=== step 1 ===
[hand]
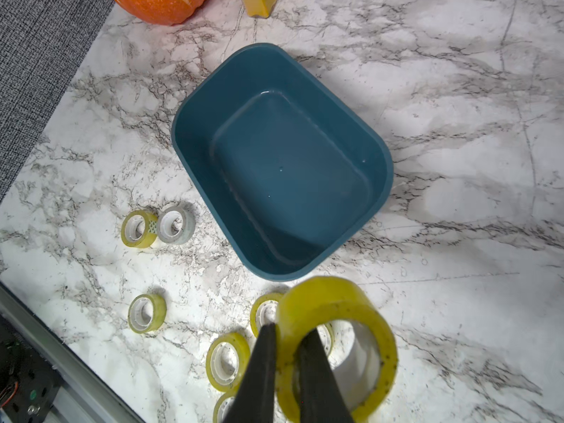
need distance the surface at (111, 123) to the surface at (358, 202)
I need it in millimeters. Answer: 449 mm
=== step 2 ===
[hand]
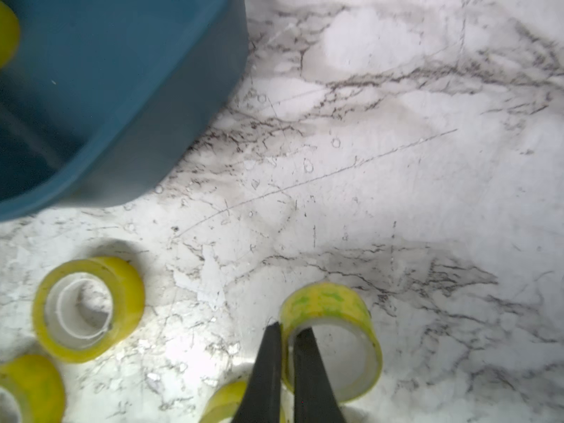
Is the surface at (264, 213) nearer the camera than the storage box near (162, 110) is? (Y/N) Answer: N
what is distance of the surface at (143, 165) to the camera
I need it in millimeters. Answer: 116 mm
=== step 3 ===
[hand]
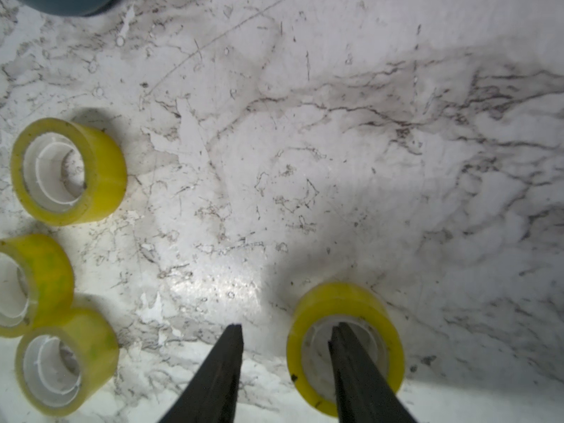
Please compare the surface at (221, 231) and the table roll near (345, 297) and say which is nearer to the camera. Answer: the table roll near (345, 297)
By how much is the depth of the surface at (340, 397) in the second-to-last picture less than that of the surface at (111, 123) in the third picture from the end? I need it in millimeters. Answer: 339 mm
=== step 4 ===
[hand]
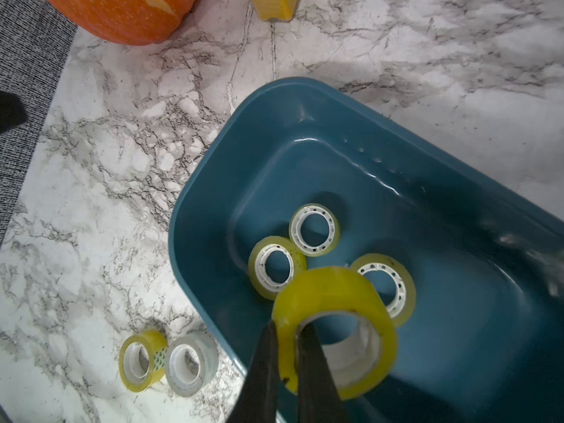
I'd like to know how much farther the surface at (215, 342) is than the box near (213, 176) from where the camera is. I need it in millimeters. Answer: 44 mm
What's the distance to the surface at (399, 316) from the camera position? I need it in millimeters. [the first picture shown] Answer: 230 mm
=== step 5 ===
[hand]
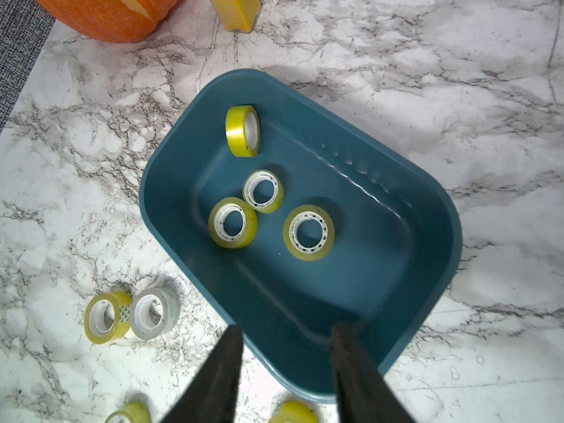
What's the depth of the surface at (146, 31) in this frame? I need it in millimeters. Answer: 329 mm
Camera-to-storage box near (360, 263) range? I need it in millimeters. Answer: 219 mm
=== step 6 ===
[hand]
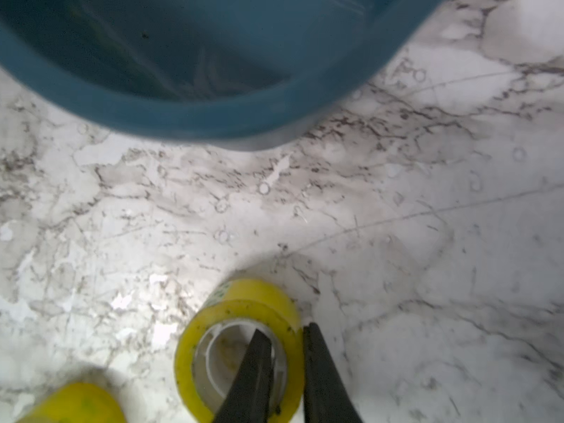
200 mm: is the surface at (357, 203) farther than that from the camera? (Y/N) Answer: N
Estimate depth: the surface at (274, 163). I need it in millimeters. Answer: 106 mm
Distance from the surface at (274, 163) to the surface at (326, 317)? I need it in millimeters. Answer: 68 mm
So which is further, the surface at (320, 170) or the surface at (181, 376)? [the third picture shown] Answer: the surface at (181, 376)
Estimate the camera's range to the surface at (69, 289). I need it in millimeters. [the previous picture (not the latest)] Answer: 306 mm
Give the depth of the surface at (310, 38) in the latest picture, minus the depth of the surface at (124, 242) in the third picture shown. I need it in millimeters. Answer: -31 mm
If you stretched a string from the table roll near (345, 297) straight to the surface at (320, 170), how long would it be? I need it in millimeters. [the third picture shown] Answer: 53 mm
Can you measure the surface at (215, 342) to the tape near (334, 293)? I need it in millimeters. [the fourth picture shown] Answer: 195 mm
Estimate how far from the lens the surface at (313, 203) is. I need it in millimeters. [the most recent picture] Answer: 105 mm
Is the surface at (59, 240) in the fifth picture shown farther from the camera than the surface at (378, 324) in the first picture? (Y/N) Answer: Y
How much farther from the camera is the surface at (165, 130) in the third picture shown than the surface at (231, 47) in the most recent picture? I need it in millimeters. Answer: 20 mm
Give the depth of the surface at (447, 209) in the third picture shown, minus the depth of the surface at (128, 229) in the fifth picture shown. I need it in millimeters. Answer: -198 mm
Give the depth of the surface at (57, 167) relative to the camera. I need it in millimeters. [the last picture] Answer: 110 mm
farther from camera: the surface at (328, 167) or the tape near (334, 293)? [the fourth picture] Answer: the surface at (328, 167)
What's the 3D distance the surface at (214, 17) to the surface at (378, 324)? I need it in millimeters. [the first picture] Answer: 520 mm
